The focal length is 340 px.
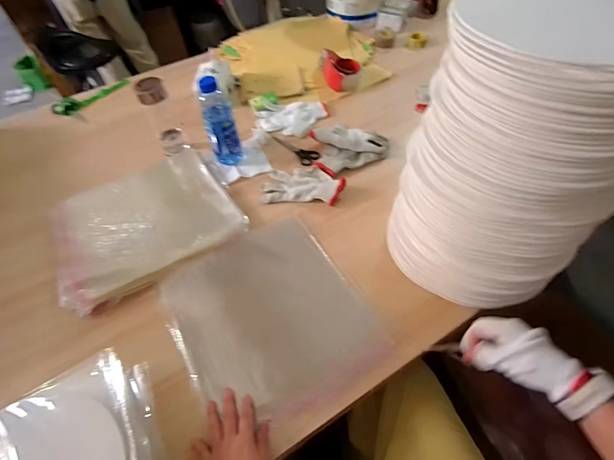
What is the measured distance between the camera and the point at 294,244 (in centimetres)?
68.1

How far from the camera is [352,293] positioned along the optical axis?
606mm

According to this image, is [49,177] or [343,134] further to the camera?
[49,177]

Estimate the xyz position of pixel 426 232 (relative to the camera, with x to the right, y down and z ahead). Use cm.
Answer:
(18.2, 0.4, 51.6)

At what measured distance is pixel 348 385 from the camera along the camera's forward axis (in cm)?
52.7

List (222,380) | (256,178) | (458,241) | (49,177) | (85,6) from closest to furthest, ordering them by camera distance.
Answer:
1. (458,241)
2. (222,380)
3. (256,178)
4. (49,177)
5. (85,6)

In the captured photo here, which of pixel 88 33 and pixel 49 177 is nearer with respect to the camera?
pixel 49 177

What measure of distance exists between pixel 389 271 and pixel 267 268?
0.228 metres

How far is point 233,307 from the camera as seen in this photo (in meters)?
0.608

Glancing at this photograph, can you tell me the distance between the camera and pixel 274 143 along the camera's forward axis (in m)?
0.870

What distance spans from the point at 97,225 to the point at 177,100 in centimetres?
42.7

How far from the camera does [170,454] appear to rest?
46.4 cm

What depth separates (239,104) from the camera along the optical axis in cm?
98.5

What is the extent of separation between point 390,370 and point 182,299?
0.376 m

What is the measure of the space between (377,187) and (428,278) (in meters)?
0.243

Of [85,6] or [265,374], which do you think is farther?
[85,6]

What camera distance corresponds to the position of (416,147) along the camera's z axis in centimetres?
49.1

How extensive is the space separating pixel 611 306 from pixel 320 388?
1.691 m

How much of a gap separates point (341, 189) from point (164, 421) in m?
0.519

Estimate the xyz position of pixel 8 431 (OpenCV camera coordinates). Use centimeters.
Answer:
(-35.6, 24.1, 40.6)

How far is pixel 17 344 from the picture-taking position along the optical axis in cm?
58.7

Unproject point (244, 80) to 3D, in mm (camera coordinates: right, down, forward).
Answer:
(-198, -472, 1070)

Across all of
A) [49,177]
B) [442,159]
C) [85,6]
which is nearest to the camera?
[442,159]
